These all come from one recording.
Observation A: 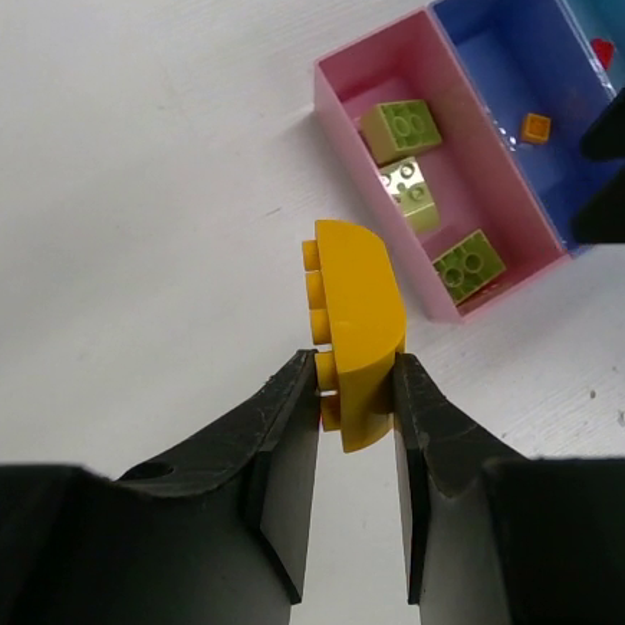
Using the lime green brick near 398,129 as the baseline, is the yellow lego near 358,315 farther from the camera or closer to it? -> Closer.
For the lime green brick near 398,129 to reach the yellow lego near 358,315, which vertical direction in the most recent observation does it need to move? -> Down.
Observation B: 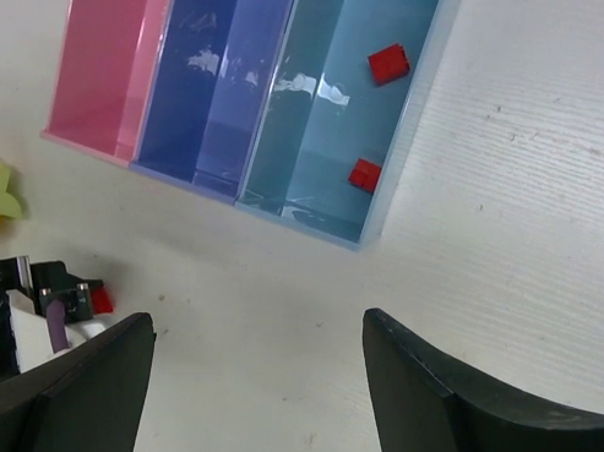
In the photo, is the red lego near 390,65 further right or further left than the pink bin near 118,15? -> Right.
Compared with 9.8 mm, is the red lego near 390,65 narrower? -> No.
